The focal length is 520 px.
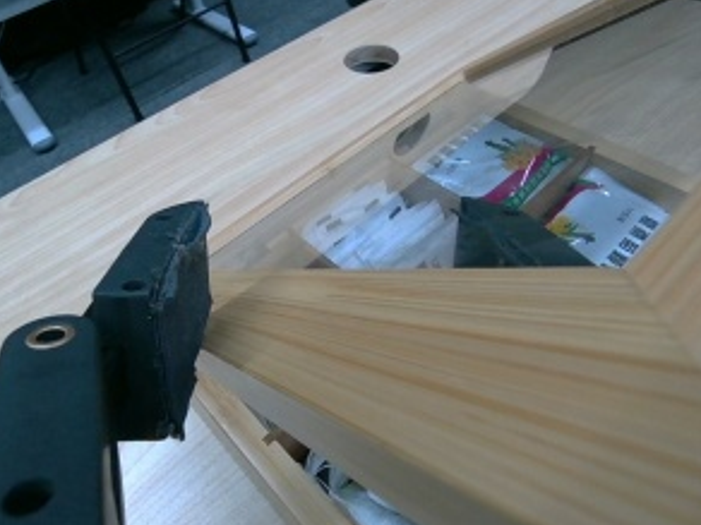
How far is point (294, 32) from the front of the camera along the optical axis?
185.5 cm

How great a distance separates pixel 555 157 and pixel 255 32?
181.4 centimetres

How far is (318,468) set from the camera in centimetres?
18.1

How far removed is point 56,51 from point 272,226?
6.830ft

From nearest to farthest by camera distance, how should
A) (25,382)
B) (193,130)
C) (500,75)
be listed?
1. (25,382)
2. (500,75)
3. (193,130)

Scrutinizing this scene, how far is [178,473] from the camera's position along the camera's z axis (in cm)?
24.5

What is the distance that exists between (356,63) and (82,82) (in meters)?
1.647

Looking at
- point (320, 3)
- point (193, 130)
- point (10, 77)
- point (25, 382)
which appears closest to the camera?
point (25, 382)

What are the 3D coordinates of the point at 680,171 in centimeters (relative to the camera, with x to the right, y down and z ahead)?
(15.1, -4.2, 25.4)

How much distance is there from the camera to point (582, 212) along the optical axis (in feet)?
0.832

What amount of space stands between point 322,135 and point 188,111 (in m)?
0.128

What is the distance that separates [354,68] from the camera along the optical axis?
1.546ft

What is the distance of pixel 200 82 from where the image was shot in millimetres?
1699

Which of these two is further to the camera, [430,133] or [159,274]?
[430,133]

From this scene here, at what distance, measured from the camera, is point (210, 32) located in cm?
192.0

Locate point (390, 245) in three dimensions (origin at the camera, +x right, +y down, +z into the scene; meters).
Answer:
(0.018, -0.008, 0.249)

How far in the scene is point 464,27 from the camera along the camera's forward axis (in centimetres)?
50.2

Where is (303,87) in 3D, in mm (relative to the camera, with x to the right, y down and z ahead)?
(-42, -154, 455)

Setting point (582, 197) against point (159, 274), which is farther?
point (582, 197)

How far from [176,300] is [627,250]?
21.1 cm

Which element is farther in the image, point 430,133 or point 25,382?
point 430,133

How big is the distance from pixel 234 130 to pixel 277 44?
1.542 meters

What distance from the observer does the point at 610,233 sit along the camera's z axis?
24.2 cm
